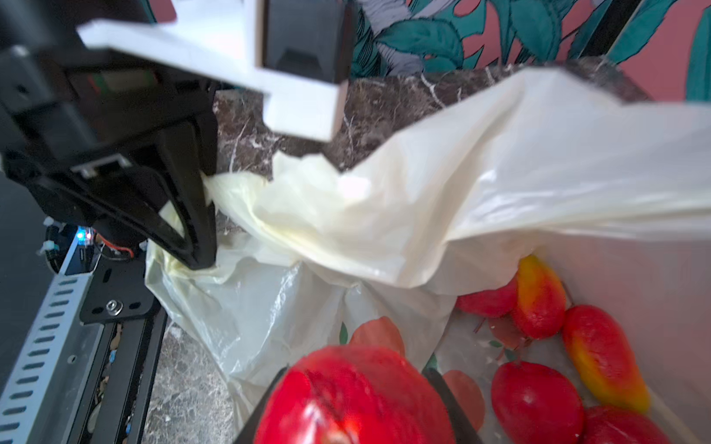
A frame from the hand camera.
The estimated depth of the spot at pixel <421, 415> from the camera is 6.5 cm.
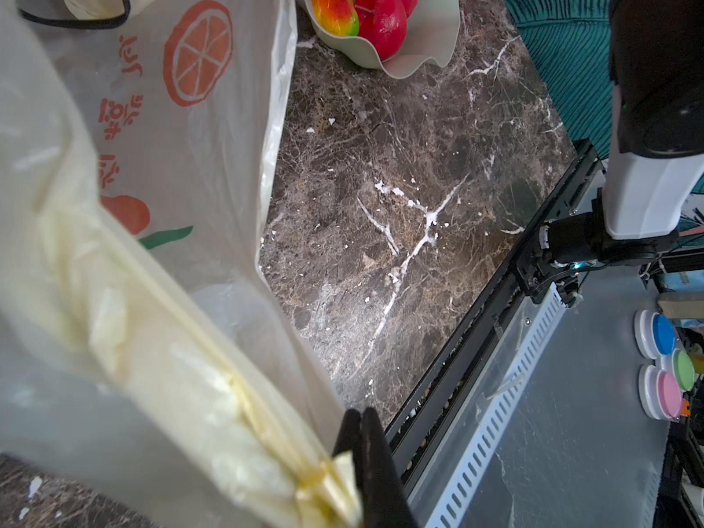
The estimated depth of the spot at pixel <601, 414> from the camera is 45.0 cm.
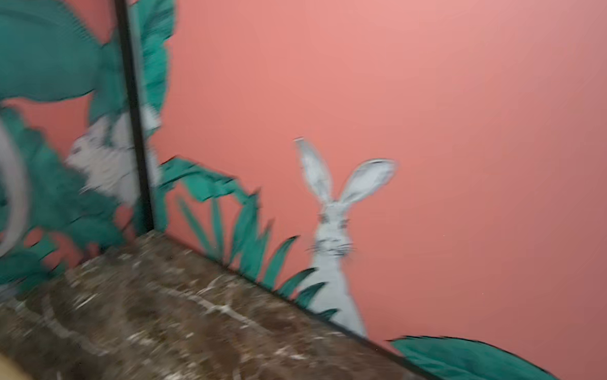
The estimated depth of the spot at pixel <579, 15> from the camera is 39.0 cm.
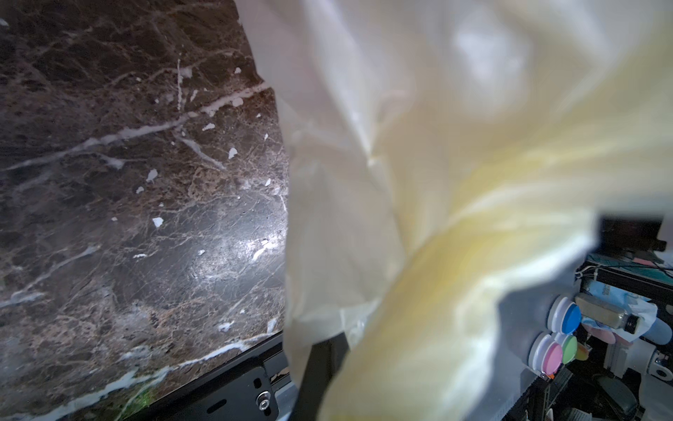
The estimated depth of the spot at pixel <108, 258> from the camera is 15.7 cm.
